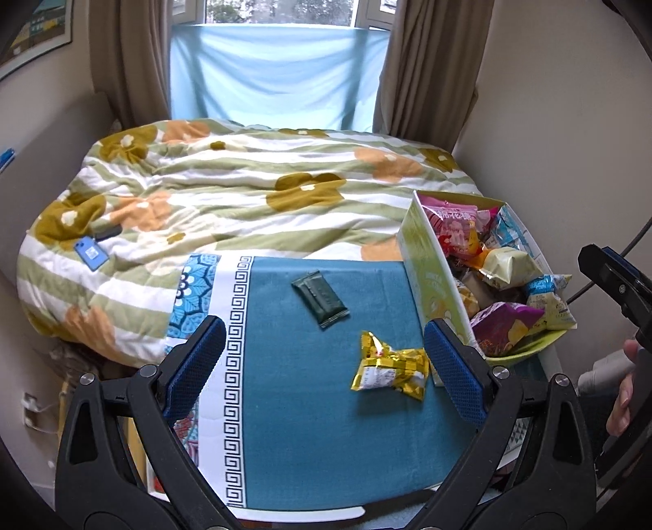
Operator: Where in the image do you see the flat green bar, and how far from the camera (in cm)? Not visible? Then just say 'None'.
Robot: (320, 299), 39 cm
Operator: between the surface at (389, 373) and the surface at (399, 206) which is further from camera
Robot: surface at (399, 206)
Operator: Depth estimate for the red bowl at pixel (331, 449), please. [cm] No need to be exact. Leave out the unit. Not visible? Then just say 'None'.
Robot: None
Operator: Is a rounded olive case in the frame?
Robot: no
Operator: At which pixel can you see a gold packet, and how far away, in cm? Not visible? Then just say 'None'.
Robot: (390, 369), 29 cm
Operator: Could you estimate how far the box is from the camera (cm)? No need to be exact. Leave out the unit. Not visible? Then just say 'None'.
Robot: 36
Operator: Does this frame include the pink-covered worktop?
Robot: no
